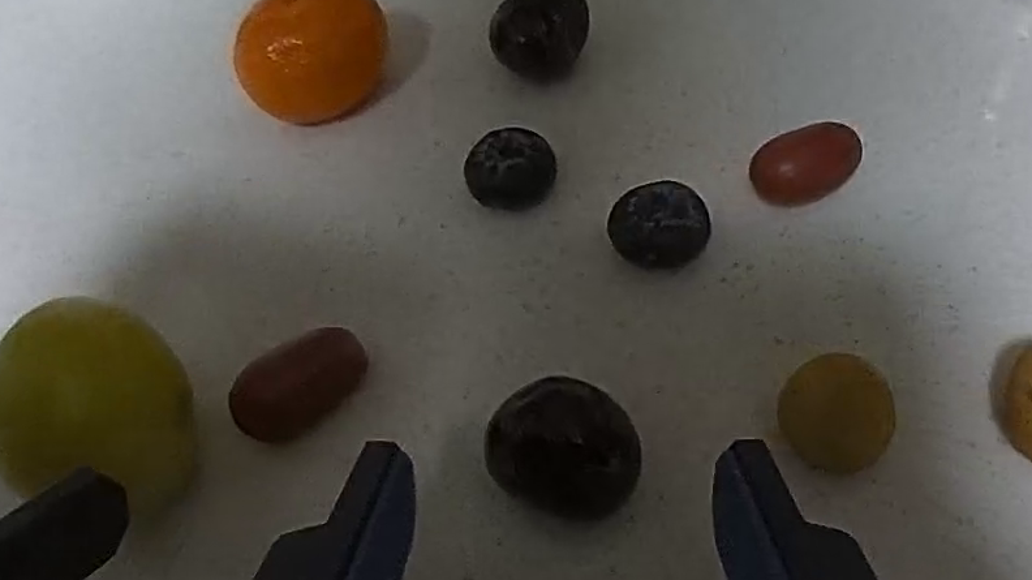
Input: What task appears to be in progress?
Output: Possibly picking up small fruit-like objects
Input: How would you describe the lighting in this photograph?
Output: The lighting is dim, with soft shadows across the surface.
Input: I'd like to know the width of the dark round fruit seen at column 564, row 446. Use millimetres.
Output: 28 millimetres wide.
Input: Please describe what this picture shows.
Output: The picture shows several small, rounded, fruit-like objects in various colors scattered across a pale surface, with dark gripper fingers visible at the lower edge.
